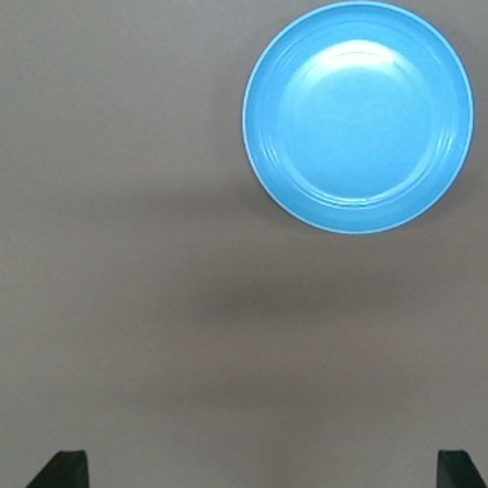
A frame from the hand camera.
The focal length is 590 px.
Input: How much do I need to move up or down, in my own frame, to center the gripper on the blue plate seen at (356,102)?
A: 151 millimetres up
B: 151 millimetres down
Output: A
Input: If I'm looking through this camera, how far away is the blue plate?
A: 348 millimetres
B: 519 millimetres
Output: B
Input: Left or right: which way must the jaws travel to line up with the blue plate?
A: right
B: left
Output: A
